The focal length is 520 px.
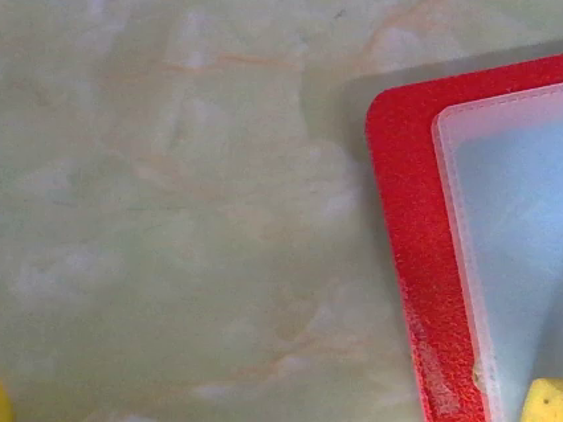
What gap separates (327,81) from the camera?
10.2 cm

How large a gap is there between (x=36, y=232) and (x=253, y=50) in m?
0.054

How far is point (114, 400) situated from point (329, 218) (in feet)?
0.171

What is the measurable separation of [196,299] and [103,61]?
1.93 inches

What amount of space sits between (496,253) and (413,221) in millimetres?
17

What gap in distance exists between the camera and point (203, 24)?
10.1cm

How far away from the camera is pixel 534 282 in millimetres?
100

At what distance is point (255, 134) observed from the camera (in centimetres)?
10.0

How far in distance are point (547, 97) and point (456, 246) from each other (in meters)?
0.034

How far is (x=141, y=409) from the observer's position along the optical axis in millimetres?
94

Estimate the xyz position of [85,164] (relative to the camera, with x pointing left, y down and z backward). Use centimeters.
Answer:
(3.7, -0.9, -9.7)

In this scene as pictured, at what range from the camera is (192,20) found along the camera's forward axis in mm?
101

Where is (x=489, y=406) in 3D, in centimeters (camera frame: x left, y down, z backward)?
(-3.8, 3.6, -9.8)

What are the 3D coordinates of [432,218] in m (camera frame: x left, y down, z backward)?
(-0.028, 0.001, -0.099)

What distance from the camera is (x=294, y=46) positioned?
0.102m

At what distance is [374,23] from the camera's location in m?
0.104

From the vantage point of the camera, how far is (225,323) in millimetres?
97
